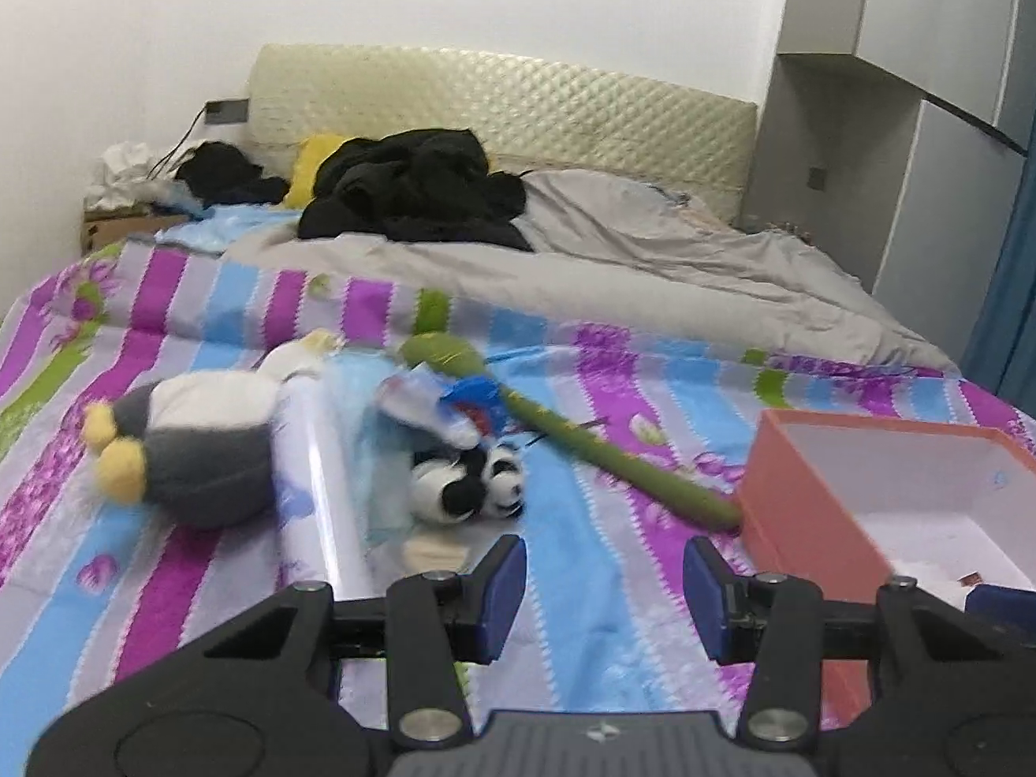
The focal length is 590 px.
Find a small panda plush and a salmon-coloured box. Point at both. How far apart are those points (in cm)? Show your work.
Small panda plush: pixel (456, 484), depth ≈ 46.5 cm
Salmon-coloured box: pixel (963, 517), depth ≈ 63.5 cm
Difference in the image plane ≈ 57.5 cm
Depth difference = 63.5 - 46.5 = 17.0 cm
Total distance = √(difference in the image plane² + depth difference²) = √(57.5² + 17.0²) = 60.0 cm
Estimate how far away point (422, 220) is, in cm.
107.9
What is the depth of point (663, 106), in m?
1.981
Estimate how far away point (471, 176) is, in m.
1.170
